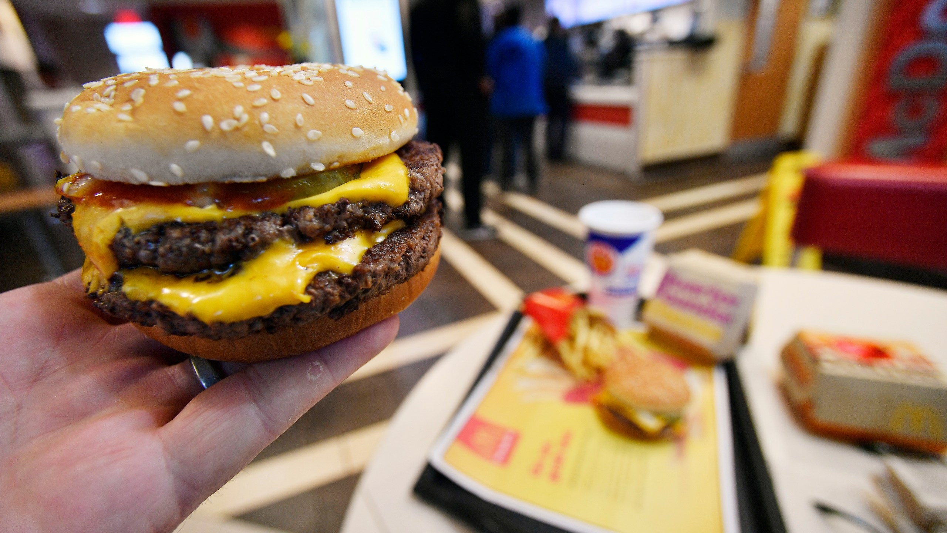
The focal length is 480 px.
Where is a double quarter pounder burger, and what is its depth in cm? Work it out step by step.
Pixel: (252, 203)
Opposite edges: (59, 191), (440, 214)
Size in the image = √((440 − 59)² + (214 − 191)²) = 382 px
Actual size ≈ 10.4 cm
Distance = focal length × actual size / size in the image = 480 × 10.4 / 382 = 13.1 cm
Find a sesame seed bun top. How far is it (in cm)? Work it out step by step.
Pixel: (235, 122)
Opposite edges: (59, 134), (417, 114)
Size in the image = √((417 − 59)² + (134 − 114)²) = 359 px
Actual size ≈ 9.4 cm
Distance = focal length × actual size / size in the image = 480 × 9.4 / 359 = 12.6 cm
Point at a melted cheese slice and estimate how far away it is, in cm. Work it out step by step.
Pixel: (146, 216)
Opposite edges: (78, 236), (407, 176)
Size in the image = √((407 − 78)² + (236 − 176)²) = 334 px
Actual size ≈ 9.1 cm
Distance = focal length × actual size / size in the image = 480 × 9.1 / 334 = 13.1 cm
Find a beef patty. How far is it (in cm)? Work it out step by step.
Pixel: (272, 226)
Opposite edges: (115, 257), (442, 186)
Size in the image = √((442 − 115)² + (257 − 186)²) = 335 px
Actual size ≈ 9.0 cm
Distance = focal length × actual size / size in the image = 480 × 9.0 / 335 = 12.9 cm
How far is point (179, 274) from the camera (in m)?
0.131
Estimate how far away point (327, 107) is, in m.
0.133
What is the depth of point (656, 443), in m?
0.157
